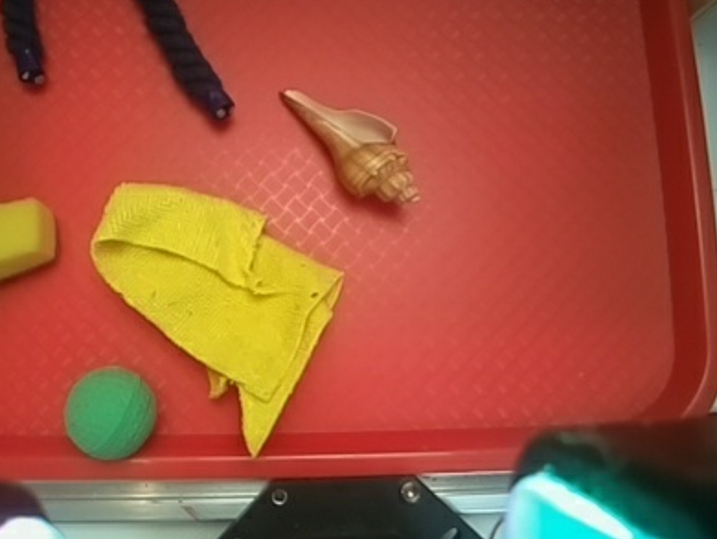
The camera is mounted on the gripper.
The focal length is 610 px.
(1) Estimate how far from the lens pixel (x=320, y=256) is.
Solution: Approximately 29.3 cm.
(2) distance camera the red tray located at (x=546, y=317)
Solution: Depth: 30.2 cm.
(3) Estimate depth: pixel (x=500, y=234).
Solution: Roughly 30.6 cm.
